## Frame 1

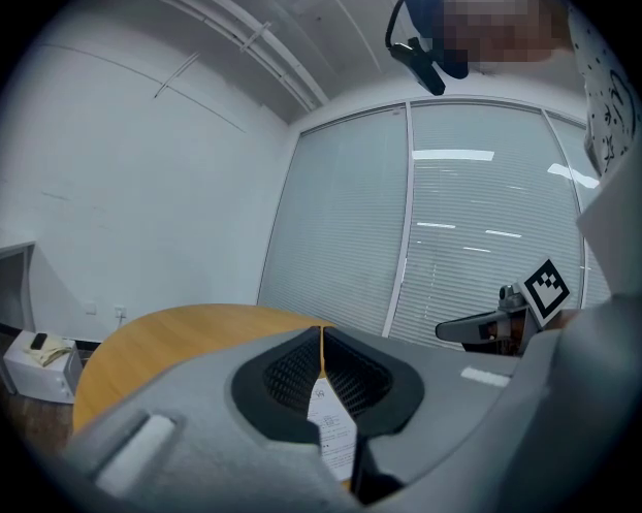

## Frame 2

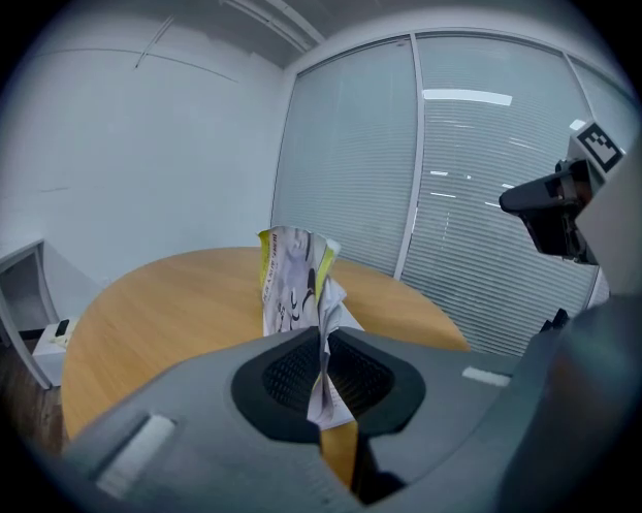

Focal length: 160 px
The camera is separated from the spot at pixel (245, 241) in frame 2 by 132.5 cm.
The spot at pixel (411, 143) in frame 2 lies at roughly 64.2 cm from the camera.
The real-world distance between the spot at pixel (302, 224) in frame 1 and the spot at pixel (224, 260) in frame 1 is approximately 77.4 cm.
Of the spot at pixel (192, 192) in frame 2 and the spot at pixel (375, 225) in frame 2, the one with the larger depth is the spot at pixel (192, 192) in frame 2.
